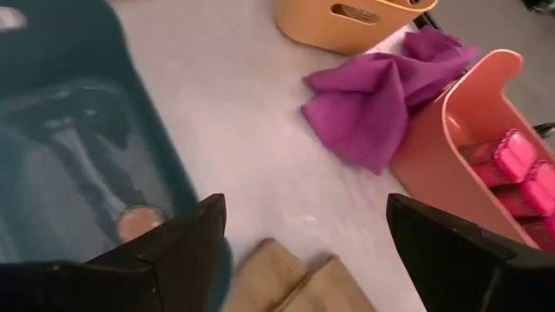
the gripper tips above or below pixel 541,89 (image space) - Below.
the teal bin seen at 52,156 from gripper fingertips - 29.0cm.
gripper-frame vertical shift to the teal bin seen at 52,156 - Down: 4.0cm.
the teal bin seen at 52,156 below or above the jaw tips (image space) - Above.
